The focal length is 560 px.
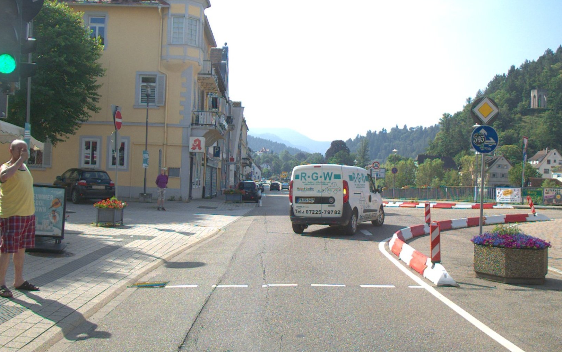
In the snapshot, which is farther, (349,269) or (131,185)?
(131,185)

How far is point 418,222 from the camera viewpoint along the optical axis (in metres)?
18.7

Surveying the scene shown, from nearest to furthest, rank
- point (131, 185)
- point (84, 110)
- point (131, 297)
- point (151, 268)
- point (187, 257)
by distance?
point (131, 297)
point (151, 268)
point (187, 257)
point (84, 110)
point (131, 185)

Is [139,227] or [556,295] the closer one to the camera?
[556,295]

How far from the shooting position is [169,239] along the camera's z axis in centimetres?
1335

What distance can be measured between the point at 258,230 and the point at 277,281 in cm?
790

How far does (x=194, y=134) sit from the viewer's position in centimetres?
3187

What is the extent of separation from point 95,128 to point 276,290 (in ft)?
87.1

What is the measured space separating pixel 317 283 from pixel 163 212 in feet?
50.0

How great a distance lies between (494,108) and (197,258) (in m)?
6.98

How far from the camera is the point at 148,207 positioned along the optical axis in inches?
982

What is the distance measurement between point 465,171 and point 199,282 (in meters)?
4.50

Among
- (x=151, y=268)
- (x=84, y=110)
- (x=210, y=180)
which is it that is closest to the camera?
(x=151, y=268)

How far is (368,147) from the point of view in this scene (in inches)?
1810

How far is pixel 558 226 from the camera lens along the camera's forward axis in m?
16.1

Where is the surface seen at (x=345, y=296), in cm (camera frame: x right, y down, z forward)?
(83, 148, 724)

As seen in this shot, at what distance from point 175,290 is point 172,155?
2438 cm

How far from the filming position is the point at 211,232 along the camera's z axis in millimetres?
15242

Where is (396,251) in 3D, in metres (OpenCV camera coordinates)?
(2.38, 1.49, 11.62)

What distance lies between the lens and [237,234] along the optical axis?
1500cm

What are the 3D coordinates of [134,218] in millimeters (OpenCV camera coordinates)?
(-5151, 1414, 19658)

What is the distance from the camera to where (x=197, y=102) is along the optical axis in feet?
113

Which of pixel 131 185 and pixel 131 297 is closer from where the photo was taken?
pixel 131 297
